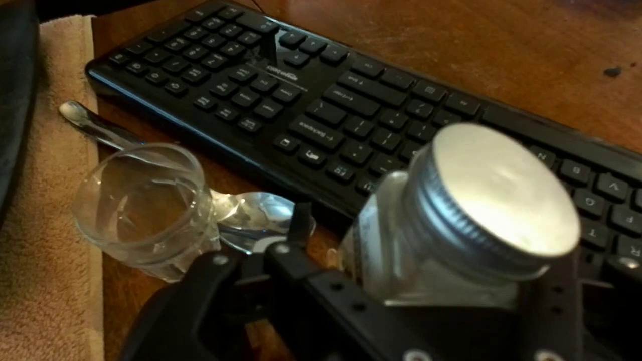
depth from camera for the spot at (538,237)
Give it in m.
Approx. 0.094 m
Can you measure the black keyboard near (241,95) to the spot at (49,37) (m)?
Approx. 0.200 m
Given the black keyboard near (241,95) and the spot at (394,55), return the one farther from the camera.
The spot at (394,55)
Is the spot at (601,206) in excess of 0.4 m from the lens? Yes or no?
No
